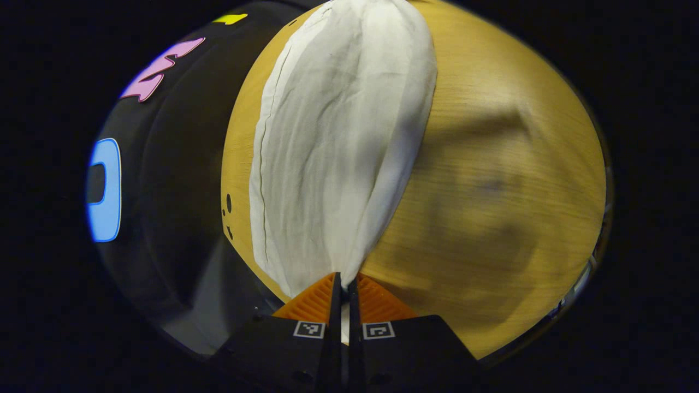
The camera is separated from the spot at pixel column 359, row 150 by 12.3cm.
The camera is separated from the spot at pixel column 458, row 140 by 8.2cm.
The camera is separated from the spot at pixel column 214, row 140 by 40.9cm.
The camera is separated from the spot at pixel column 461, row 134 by 8.0cm.
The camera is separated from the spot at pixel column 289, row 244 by 18.8cm.
